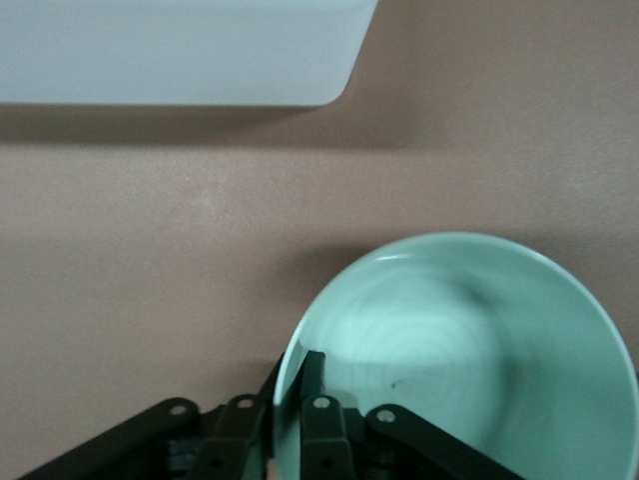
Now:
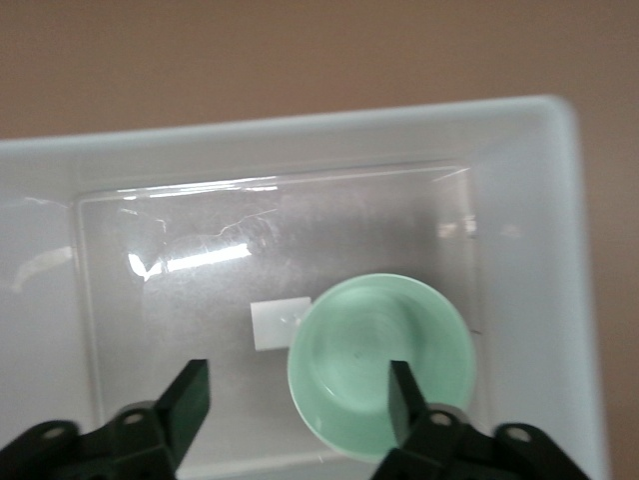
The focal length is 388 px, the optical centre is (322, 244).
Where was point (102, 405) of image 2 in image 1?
out of view
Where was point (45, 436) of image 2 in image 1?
on the gripper
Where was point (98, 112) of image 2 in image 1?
out of view
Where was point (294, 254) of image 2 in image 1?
out of view
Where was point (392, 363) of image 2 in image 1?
on the gripper
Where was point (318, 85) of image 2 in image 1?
out of view
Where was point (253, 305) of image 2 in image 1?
out of view
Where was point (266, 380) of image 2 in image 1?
out of view
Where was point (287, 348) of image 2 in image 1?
out of view
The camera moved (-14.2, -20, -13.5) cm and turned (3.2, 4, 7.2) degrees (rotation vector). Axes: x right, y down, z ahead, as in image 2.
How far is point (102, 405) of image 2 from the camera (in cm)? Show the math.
In image 1: out of view, so can't triangulate
Depth by eye ≈ 28.2 cm
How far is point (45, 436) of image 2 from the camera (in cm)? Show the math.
In image 1: it moves with the camera, so can't triangulate
Depth by eye ≈ 10.0 cm
